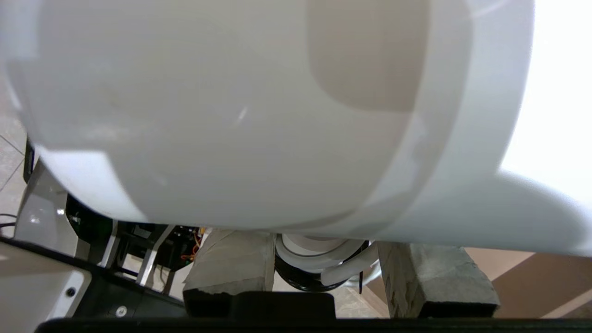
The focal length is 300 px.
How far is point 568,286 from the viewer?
1.550ft

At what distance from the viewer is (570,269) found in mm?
483

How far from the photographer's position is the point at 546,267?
50.7 centimetres

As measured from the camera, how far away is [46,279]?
13.25 inches

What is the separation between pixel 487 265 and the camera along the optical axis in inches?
22.13

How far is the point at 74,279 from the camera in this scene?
35.1 cm

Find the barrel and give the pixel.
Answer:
(231,116)
